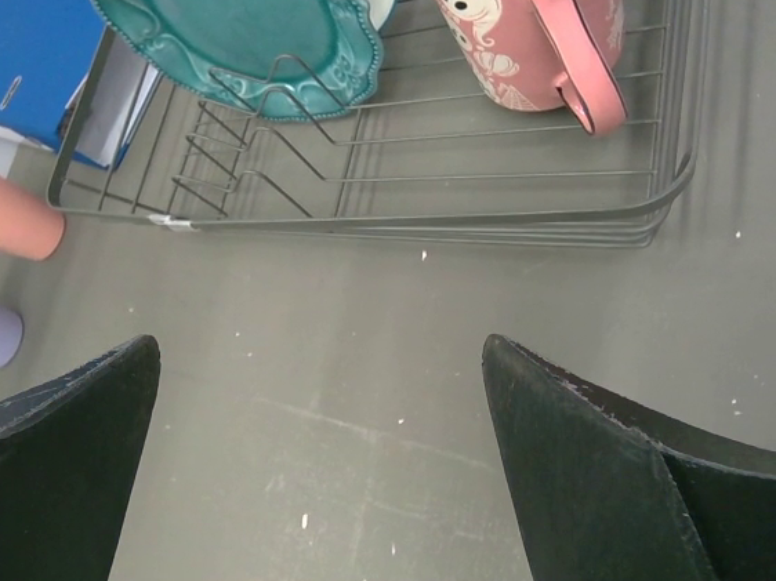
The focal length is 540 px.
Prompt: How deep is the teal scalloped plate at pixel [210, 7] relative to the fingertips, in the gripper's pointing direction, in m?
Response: 0.288 metres

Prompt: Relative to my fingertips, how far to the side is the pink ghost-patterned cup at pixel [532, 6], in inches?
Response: right by 3.7 inches

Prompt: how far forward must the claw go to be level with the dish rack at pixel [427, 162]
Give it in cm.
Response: 21.9 centimetres

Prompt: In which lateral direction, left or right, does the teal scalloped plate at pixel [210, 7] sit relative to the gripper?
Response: left

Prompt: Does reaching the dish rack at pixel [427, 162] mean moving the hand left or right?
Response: right

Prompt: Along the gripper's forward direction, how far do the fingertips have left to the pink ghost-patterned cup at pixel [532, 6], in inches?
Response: 6.6 inches

